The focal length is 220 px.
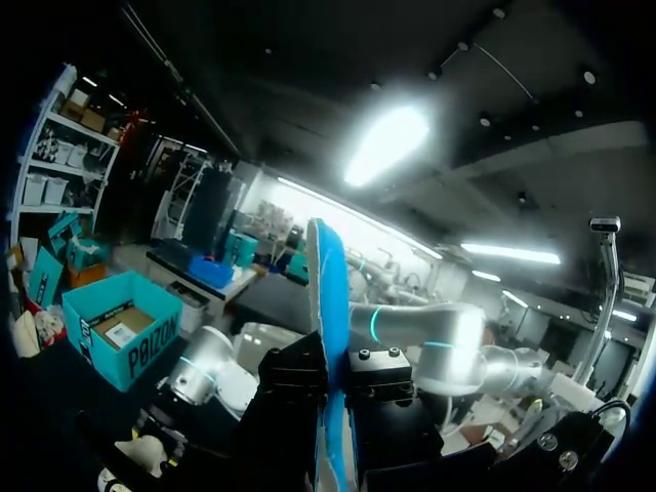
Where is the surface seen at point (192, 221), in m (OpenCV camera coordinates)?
(-1.243, -0.268, 1.589)

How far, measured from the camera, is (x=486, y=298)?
549.3 centimetres

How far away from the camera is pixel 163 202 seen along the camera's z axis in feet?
10.469

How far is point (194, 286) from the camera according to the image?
4.038 ft

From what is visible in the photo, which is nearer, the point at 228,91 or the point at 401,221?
the point at 228,91

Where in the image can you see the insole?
[323, 297]

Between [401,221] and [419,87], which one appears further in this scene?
[401,221]

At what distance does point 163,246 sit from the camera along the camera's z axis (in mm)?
1390

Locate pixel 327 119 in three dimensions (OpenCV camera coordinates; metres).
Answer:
(-0.110, -2.123, 2.993)

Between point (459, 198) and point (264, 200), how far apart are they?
499.5cm

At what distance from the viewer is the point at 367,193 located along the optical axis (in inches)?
212.27

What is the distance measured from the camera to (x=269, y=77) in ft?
7.287

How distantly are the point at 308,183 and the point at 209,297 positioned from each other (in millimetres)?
5078

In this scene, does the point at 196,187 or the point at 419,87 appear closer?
the point at 419,87

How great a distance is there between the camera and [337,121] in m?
2.949

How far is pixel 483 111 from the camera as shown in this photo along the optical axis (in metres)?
1.517

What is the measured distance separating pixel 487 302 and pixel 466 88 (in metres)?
6.249

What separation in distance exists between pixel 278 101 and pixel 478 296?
7.217 metres
